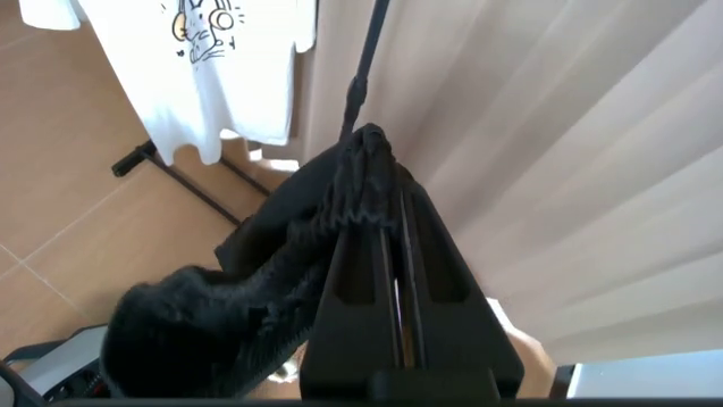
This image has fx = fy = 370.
If you measured from the camera, would the spot at (x=117, y=255) or the spot at (x=665, y=86) be closer?
the spot at (x=665, y=86)

How far apart are the spot at (x=665, y=86) and the spot at (x=505, y=90) in real space, point to point, in cm?
24.2 centimetres

depth check: the spot at (x=83, y=267) beyond the spot at (x=505, y=90)?
yes

If you stretched a string from the spot at (x=436, y=42) straight to the spot at (x=83, y=267), how long would it be, in cm?
123.0 centimetres

Could you work out the distance between the spot at (x=621, y=260) and the spot at (x=317, y=111), in cm?
85.9 centimetres

